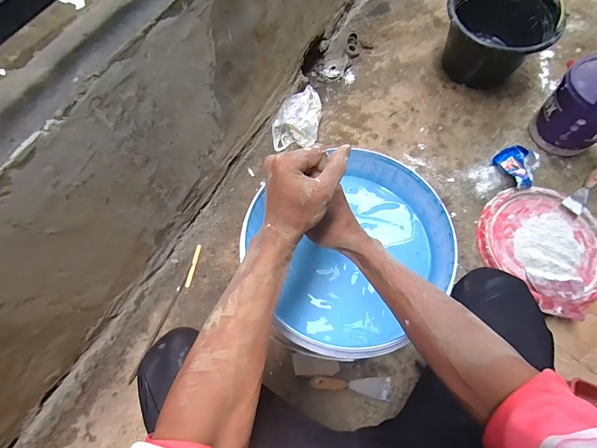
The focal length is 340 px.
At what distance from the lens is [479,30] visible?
1.03m

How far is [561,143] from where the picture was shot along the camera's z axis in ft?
2.90

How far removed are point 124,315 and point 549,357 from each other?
0.85m

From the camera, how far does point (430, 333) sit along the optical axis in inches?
13.86

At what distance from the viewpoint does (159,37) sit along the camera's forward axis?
0.53 meters

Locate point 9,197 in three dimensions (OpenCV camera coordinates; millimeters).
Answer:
(-384, -35, 446)

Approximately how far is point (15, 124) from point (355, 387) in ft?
2.47

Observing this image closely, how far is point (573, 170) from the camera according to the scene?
90.9 cm

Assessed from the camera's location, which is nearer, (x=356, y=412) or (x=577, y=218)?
(x=356, y=412)

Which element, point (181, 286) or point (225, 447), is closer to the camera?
point (225, 447)

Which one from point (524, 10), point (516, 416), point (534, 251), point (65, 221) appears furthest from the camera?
point (524, 10)

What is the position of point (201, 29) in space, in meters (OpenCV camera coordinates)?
(-0.174, -0.352, 0.607)

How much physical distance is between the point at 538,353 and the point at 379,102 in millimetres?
786

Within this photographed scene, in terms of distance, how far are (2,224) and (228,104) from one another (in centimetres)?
49.4

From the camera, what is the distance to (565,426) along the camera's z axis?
0.26 metres

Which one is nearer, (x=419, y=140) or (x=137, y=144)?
(x=137, y=144)

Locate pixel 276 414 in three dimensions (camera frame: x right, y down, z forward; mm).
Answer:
(-32, 277, 488)

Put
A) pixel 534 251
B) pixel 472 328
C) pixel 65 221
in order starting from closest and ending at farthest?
pixel 472 328
pixel 65 221
pixel 534 251

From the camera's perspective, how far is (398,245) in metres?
0.56

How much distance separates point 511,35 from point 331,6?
1.770 feet

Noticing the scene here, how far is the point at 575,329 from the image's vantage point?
756 millimetres

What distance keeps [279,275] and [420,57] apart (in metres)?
1.04

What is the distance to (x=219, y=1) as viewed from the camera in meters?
0.61
